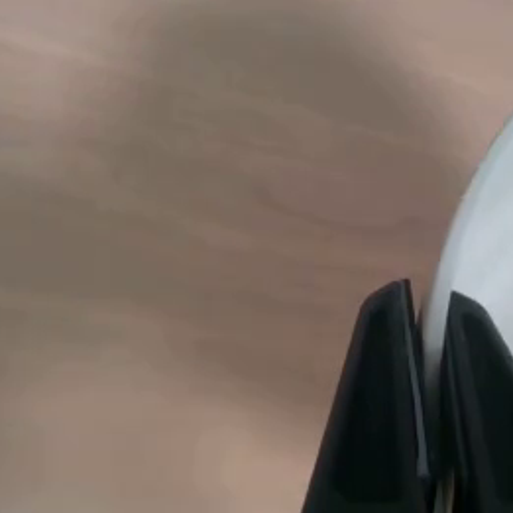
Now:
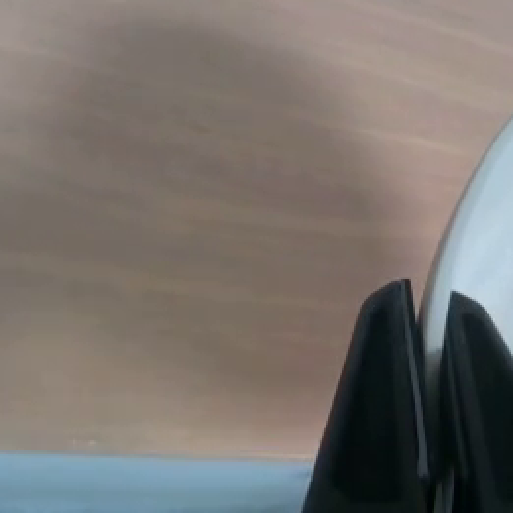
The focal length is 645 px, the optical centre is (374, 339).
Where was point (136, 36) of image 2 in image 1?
[200, 38]
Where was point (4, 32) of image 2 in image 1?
[49, 32]
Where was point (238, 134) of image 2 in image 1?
[313, 158]
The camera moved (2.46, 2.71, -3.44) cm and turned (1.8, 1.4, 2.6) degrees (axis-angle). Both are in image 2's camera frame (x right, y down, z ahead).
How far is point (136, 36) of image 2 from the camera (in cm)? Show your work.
Same point in image 1: (200, 38)
Lens distortion: small
Corrected for the turn = (200, 38) rotated by (-1.8, -1.4, -2.6) degrees = (173, 69)
Shift in x = 173 − 136 = 37 px
Pixels from centre = 173 − 374 = -201 px
Depth = (focal length × move right − pixels from centre × move ahead) ÷ shift = (645 × 2.46 − (-201) × (-3.44)) ÷ 37 = (1586.7 − 691.44) ÷ 37 = 895.26 ÷ 37 = 24.2 cm
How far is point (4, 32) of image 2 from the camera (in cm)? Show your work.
Same point in image 1: (49, 32)
Lens distortion: small
Corrected for the turn = (49, 32) rotated by (-1.8, -1.4, -2.6) degrees = (21, 68)
Shift in y = 68 − 32 = 36 px
Pixels from centre = 68 − 339 = -271 px
Depth = (focal length × move down − pixels from centre × move ahead) ÷ shift = (645 × 2.71 − (-271) × (-3.44)) ÷ 36 = (1747.95 − 932.24) ÷ 36 = 815.71 ÷ 36 = 22.7 cm
